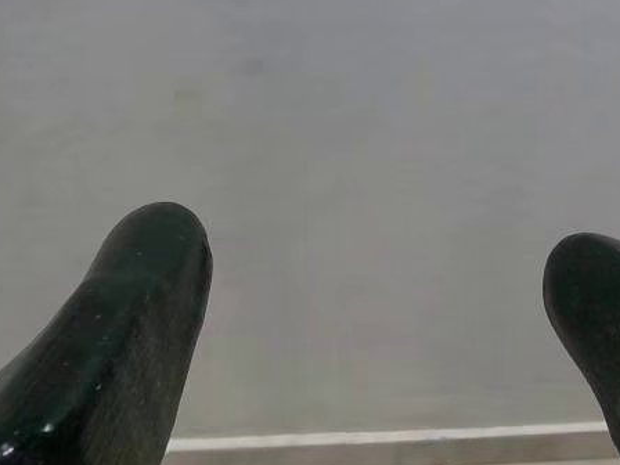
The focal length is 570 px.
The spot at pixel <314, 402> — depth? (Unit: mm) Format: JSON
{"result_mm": 816}
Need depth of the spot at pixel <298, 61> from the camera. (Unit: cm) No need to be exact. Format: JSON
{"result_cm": 53}
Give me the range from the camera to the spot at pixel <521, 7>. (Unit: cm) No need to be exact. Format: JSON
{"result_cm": 50}
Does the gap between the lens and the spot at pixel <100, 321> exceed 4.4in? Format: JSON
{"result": false}
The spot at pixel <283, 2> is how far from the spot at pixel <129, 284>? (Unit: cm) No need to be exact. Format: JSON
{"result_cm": 47}
